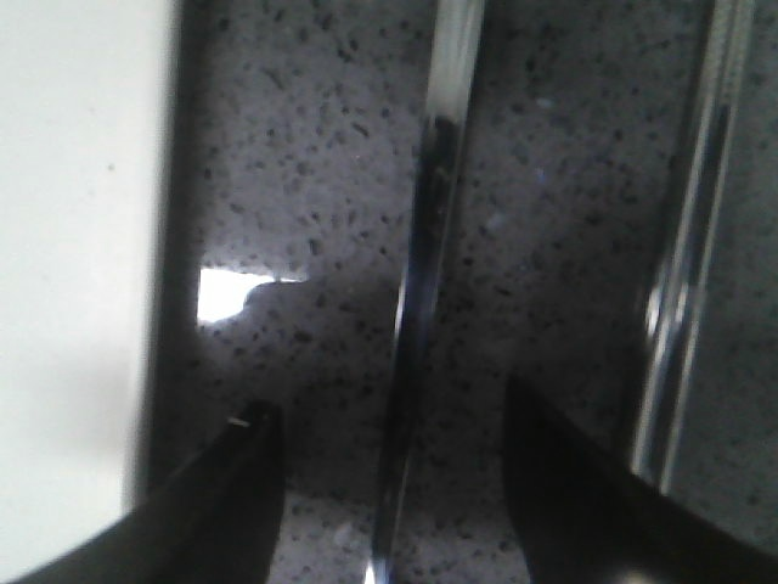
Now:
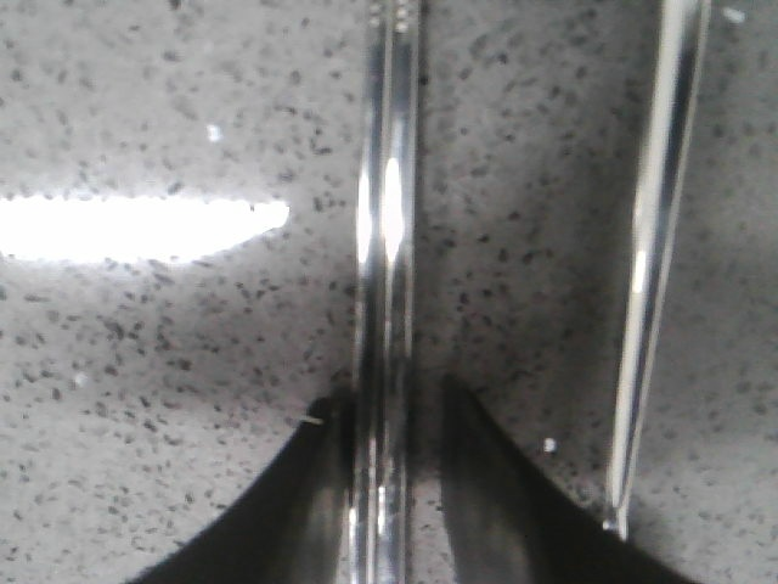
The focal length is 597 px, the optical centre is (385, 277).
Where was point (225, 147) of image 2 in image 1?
[549, 189]
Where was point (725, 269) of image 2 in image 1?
out of view
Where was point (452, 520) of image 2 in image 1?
on the gripper
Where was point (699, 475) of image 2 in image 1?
out of view
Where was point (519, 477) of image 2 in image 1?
on the gripper
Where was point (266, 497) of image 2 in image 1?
on the gripper
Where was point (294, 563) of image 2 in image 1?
on the gripper
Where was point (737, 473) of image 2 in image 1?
out of view
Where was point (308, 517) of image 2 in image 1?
on the gripper
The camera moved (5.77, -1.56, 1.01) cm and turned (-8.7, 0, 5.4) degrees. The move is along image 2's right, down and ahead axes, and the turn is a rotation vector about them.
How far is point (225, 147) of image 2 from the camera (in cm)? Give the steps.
Same point in image 1: (549, 189)
Lens distortion: small
Without the rotation = (549, 189) rotated by (8.7, 0, -5.4) degrees = (541, 78)
Shift in x = 541 − 225 = 316 px
Pixels from centre = 541 − 385 = 156 px
Depth = (focal length × move right − pixels from centre × move ahead) / shift = (597 × 5.77 − 156 × 1.01) / 316 = (3444.69 − 157.56) / 316 = 3287.13 / 316 = 10.4 cm
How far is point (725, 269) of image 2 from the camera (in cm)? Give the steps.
Same point in image 1: out of view, so can't triangulate
Estimated depth ≈ 11.7 cm
